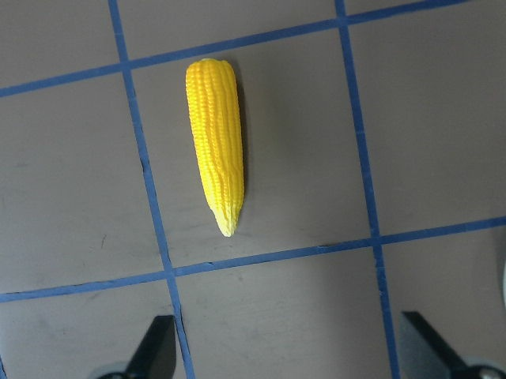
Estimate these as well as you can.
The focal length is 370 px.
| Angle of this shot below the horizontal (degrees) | 82 deg |
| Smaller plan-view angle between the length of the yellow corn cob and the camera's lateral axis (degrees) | 84 deg |
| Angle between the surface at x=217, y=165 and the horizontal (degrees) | 6 deg |
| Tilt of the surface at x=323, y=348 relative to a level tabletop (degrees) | 0 deg |
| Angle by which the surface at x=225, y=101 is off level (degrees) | 38 deg |
